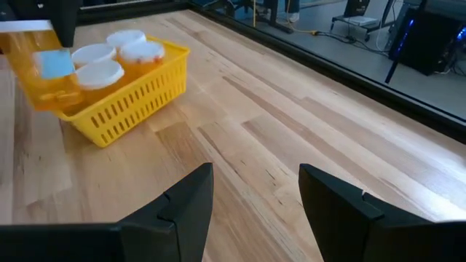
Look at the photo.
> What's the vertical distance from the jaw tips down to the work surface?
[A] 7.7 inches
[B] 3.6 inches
[B] 3.6 inches
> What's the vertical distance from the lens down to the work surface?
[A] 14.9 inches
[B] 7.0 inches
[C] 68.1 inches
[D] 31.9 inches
[B] 7.0 inches
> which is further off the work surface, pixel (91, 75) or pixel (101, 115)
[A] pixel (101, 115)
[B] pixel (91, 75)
[B] pixel (91, 75)
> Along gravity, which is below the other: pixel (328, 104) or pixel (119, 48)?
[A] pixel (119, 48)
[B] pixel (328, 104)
[B] pixel (328, 104)
